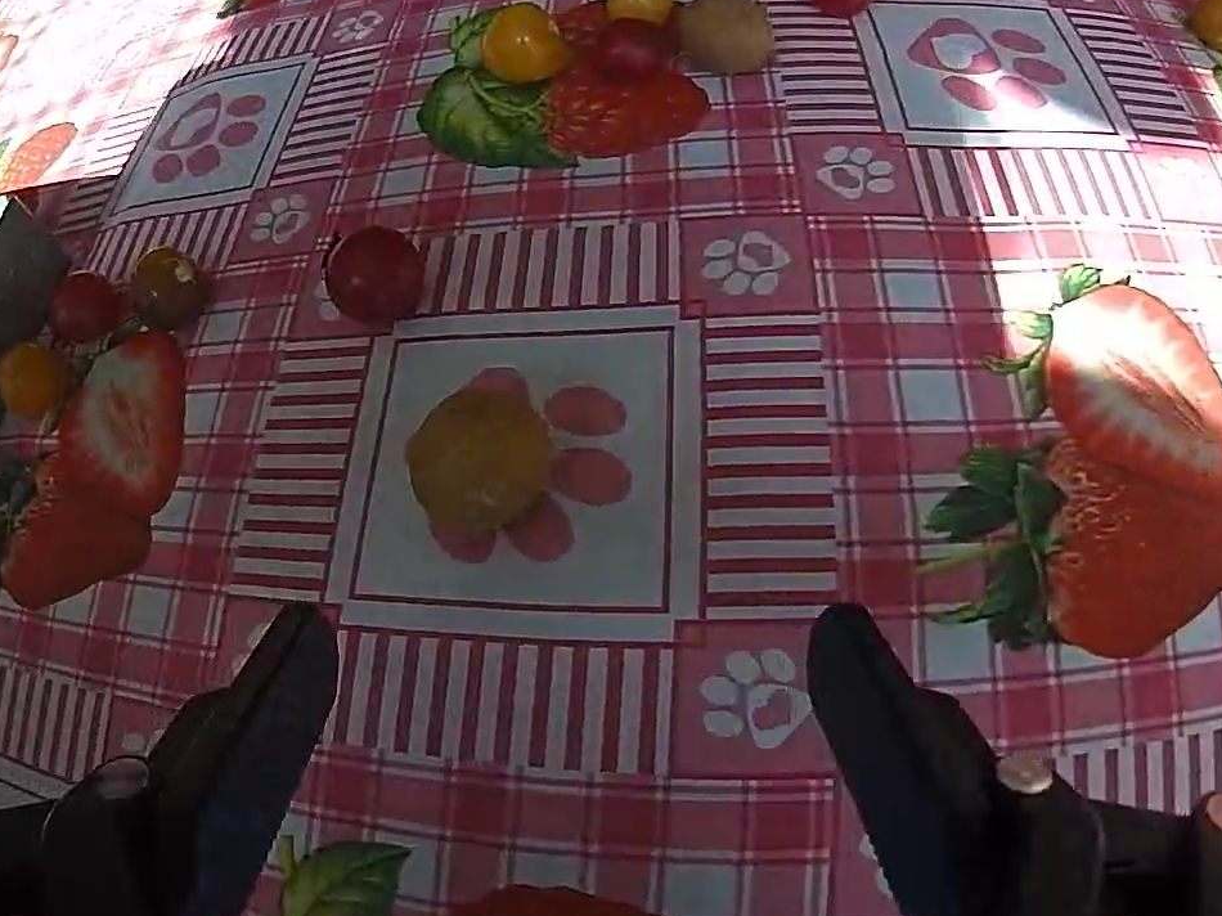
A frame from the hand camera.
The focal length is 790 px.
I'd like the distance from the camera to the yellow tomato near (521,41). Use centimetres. 20.3 centimetres
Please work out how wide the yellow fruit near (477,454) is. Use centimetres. 2.8 centimetres
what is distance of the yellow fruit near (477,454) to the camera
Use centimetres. 14.3 centimetres
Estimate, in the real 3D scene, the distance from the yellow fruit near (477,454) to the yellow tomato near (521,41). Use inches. 5.0 inches
